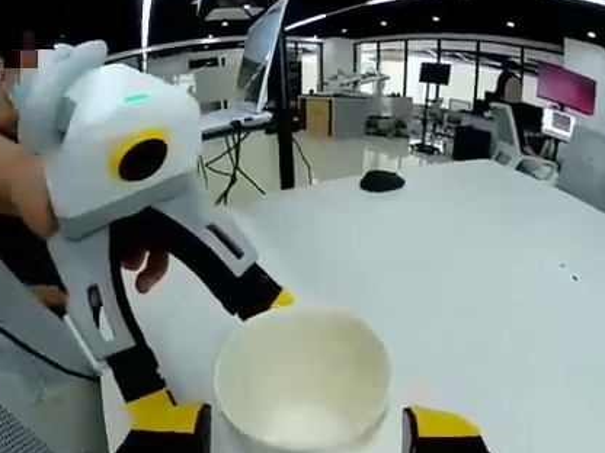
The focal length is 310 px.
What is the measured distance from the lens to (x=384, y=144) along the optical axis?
15.261 feet

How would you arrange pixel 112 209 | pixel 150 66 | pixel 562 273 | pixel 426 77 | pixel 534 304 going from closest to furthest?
pixel 112 209, pixel 534 304, pixel 562 273, pixel 426 77, pixel 150 66

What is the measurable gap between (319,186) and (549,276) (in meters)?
0.477

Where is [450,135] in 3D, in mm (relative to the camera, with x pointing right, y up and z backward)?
(2367, 1532, -4418)

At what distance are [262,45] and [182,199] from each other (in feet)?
1.788

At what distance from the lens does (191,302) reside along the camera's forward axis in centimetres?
32.0

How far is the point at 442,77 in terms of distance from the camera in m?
3.614

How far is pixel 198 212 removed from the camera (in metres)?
0.164

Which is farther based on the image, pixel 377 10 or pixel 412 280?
pixel 377 10

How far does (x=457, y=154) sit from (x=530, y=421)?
14.256 feet

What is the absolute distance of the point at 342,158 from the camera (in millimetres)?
3739

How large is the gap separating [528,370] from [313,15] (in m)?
6.010

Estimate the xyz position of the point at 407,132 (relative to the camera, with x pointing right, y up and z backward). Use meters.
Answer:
(1.800, 1.656, -4.913)

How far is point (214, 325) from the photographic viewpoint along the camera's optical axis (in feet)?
0.945

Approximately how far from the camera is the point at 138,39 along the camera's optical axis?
440.1 cm

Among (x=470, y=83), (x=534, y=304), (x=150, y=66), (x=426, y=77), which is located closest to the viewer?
(x=534, y=304)

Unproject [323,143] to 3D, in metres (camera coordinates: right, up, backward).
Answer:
(0.323, 1.303, -4.632)

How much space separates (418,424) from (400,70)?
6.243 meters

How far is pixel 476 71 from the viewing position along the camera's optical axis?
13.975 ft

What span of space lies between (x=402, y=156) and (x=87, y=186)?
4.297 m

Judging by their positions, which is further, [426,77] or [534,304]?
[426,77]

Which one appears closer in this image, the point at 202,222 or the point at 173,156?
the point at 173,156

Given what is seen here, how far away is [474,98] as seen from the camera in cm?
437.7
